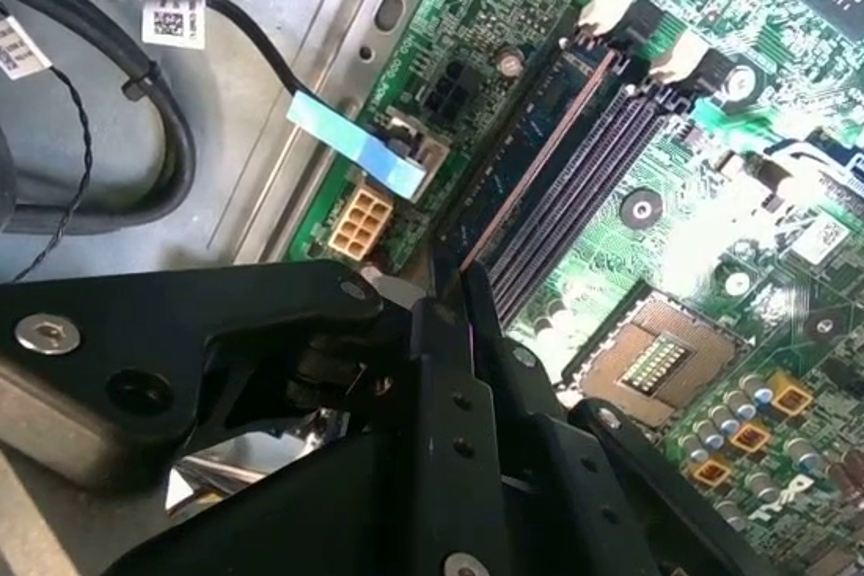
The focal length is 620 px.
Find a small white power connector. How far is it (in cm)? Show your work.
Position in the image: (362, 222)
Opposite edges: (342, 212), (381, 233)
Size in pixels = sqrt((381 - 342)^2 + (233 - 212)^2) = 44 px
Real size ≈ 1.1 cm
Depth = focal length * real size / size in pixels = 620 * 1.1 / 44 = 15.5 cm
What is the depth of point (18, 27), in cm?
15.0
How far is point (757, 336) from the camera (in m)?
0.195
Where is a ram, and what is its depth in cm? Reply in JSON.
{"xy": [541, 157], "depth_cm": 14.4}
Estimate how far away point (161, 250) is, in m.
0.195
